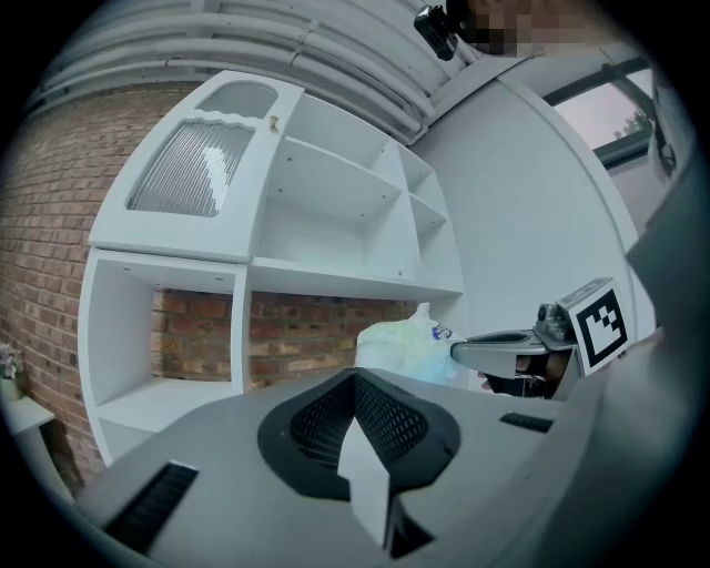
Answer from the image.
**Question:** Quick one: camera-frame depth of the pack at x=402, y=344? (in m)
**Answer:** It's 0.170 meters away.

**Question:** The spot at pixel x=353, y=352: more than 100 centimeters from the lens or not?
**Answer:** no

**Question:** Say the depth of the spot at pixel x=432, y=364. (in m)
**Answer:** About 0.163 meters from the camera.

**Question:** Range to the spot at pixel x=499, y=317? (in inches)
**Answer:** Its depth is about 25.6 inches.

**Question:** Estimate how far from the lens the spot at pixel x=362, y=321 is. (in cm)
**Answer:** Approximately 68.7 centimeters.

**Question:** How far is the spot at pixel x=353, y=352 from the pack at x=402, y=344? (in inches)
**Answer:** Somewhere around 20.2 inches.

